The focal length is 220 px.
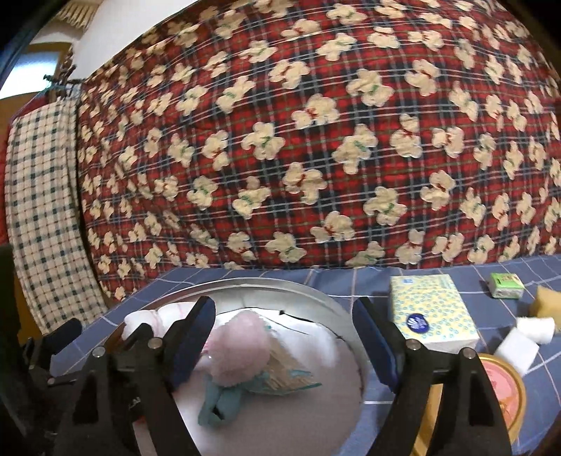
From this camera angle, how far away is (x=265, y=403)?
0.155m

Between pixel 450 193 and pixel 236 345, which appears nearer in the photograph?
pixel 236 345

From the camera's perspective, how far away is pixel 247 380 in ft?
0.485

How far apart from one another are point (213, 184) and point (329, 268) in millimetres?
284

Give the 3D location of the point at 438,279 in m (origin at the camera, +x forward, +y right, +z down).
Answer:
(0.222, 0.199, 0.048)

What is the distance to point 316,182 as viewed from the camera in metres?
0.353

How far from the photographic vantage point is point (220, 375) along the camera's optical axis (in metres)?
0.147

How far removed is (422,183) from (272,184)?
0.267m

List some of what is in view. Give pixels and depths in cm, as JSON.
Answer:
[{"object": "pink puff", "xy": [238, 344], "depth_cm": 15.8}]

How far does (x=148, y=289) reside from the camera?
420mm

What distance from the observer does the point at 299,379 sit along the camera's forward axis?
15.8 cm

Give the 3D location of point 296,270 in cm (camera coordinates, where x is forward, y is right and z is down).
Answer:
(43.2, 2.6, 5.9)

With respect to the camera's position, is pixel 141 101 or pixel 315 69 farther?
pixel 141 101

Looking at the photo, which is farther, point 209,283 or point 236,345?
point 209,283

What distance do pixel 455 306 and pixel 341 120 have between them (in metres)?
0.309

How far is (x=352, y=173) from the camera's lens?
33.0cm

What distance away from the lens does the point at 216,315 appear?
0.300m

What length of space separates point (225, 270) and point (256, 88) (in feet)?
1.290
